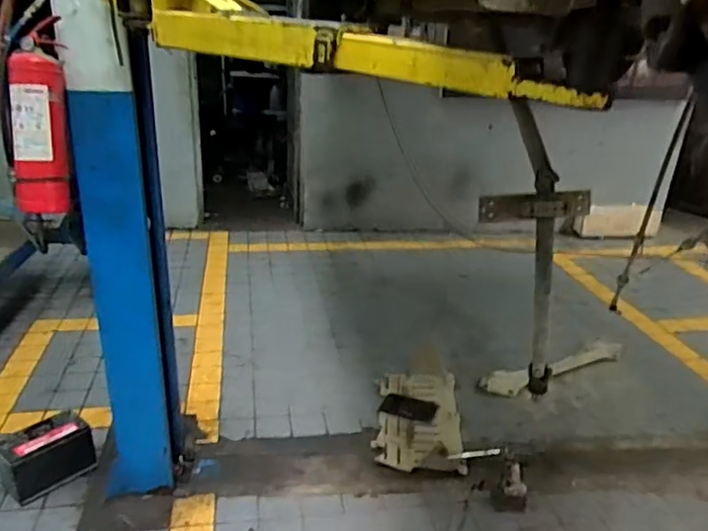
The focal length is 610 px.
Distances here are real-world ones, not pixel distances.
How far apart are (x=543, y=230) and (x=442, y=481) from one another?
1.047 m

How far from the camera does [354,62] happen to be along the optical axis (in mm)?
1092

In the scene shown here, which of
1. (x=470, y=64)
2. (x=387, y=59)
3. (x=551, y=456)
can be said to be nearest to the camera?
(x=470, y=64)

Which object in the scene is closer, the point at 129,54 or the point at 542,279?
the point at 129,54

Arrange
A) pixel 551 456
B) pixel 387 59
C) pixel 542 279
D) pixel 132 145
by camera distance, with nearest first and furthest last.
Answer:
pixel 387 59 → pixel 132 145 → pixel 542 279 → pixel 551 456

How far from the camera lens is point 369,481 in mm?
2374

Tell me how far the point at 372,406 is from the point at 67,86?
1.852 metres

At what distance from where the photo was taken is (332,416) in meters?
2.748

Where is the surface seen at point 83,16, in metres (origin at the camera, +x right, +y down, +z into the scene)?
(-0.723, -0.664, 1.649)

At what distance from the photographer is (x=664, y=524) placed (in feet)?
7.395

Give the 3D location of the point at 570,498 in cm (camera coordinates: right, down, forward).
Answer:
(84.5, 91.4, 234.9)

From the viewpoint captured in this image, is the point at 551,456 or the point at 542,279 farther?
the point at 551,456

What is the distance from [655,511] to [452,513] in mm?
786

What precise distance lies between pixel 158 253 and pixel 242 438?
1.007 meters

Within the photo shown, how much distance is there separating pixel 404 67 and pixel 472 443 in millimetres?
1881

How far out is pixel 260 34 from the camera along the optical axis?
48.00 inches

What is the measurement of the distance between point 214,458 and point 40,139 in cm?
151.8

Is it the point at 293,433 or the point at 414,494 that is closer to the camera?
the point at 414,494

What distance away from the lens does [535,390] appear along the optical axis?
2.399 meters

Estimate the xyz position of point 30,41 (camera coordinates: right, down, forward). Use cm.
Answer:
(-82.4, -56.8, 156.2)

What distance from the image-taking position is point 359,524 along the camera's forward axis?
2.185 meters

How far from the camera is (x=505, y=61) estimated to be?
2.977ft

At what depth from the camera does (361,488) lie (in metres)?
2.333
